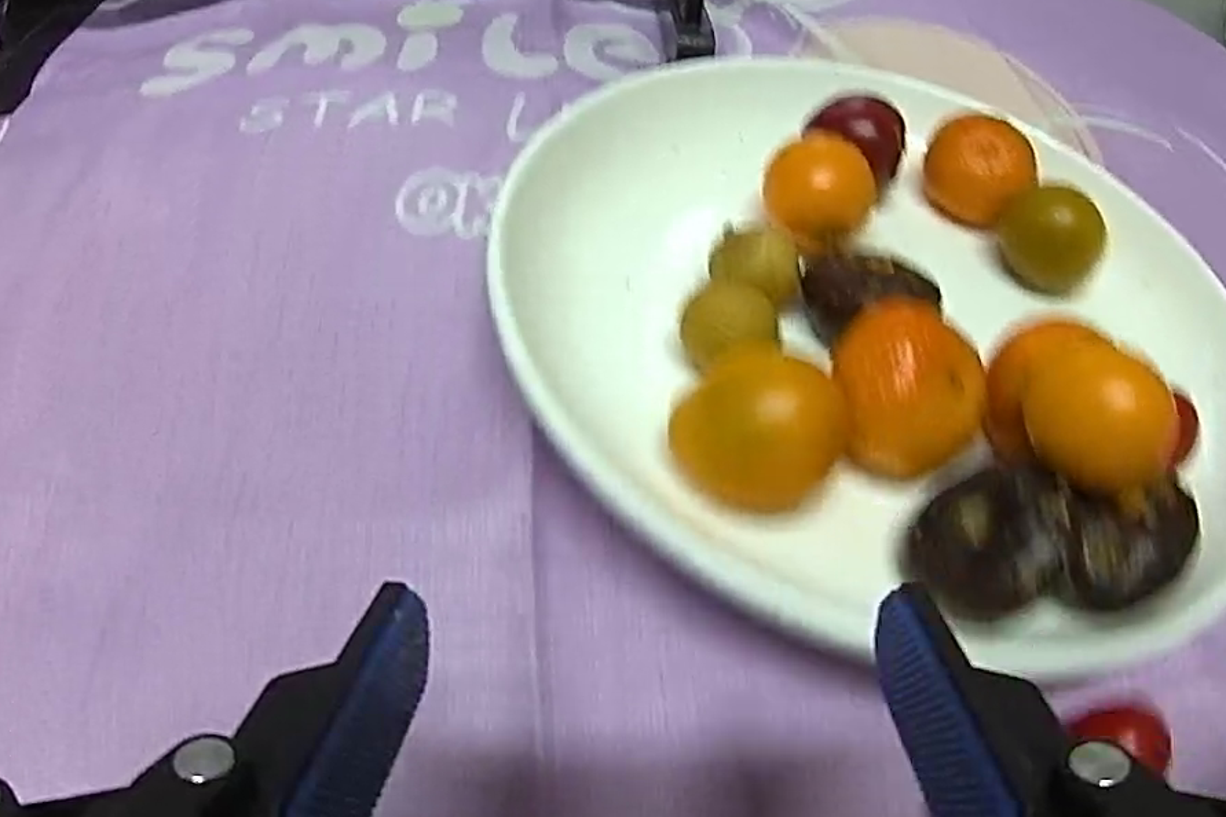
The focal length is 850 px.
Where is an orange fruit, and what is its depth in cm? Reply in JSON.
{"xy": [911, 376], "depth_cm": 19.7}
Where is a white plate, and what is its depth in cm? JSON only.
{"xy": [614, 208], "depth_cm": 26.9}
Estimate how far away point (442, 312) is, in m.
0.241
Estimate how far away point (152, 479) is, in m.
0.190
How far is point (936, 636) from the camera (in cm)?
9.8
